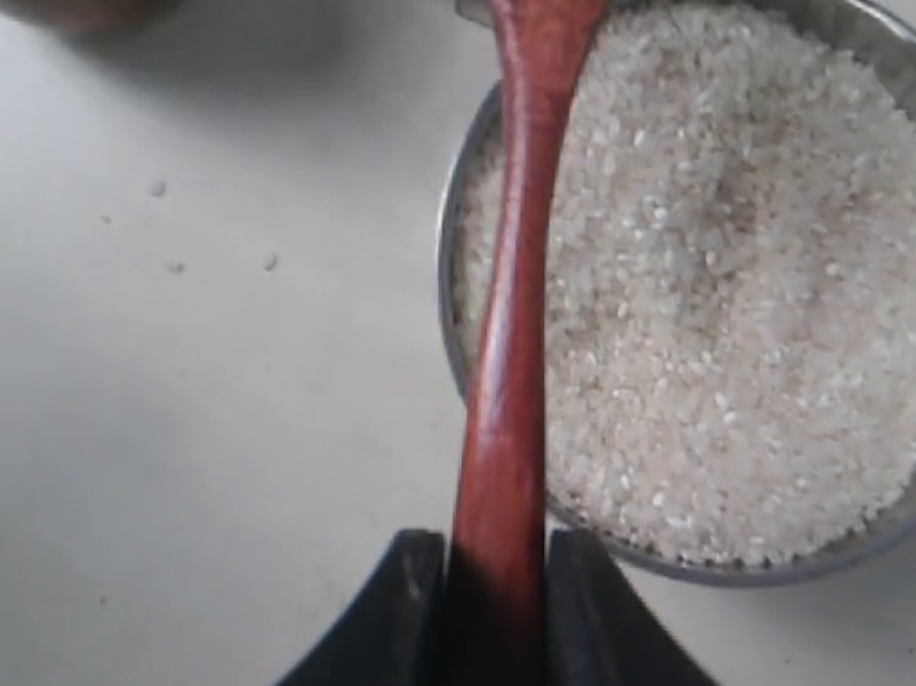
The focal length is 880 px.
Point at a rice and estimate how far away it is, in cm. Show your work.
Location: (767, 295)
Edge pixels: (758, 565), (774, 17)
Apparent span = √((774 − 758)² + (565 − 17)²) = 548 px
Actual span ≈ 12.8 cm
Depth = focal length × actual span ÷ apparent span = 880 × 12.8 ÷ 548 = 20.6 cm
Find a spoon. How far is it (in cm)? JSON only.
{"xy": [548, 8], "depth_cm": 13.2}
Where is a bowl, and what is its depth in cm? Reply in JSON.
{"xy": [823, 9], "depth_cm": 20.8}
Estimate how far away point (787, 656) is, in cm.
26.8
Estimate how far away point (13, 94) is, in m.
0.25
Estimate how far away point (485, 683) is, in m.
0.10
